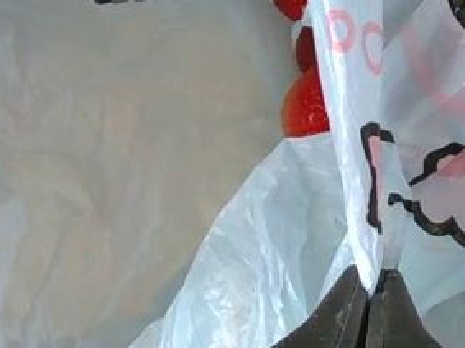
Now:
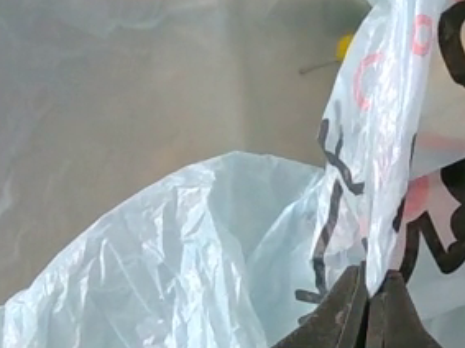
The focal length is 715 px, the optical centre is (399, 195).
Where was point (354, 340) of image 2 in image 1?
on the gripper
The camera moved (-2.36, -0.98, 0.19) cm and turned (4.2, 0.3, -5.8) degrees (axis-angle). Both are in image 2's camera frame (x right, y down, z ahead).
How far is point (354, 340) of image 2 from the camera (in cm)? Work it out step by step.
Same point in image 1: it moves with the camera, so can't triangulate
Depth by eye ~ 10.2 cm
